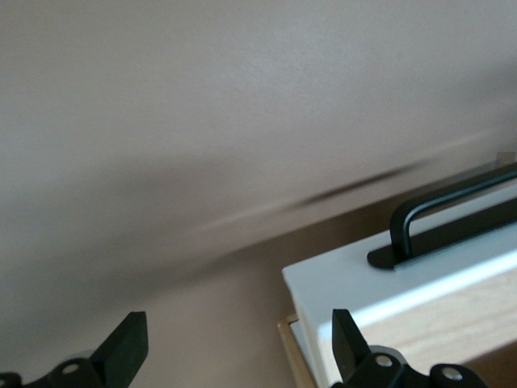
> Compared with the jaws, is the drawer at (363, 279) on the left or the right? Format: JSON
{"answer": "right"}
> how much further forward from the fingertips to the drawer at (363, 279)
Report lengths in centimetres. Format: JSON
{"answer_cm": 4.8}
